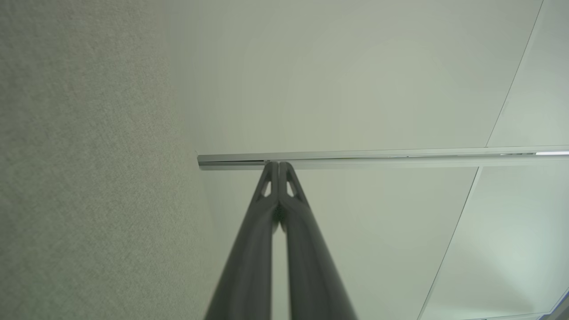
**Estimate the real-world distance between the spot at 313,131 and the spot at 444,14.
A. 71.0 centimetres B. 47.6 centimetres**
B.

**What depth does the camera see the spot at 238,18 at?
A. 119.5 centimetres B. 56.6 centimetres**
B.

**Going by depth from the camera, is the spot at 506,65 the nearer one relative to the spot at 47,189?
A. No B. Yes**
A.

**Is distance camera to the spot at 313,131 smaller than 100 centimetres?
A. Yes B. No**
A.

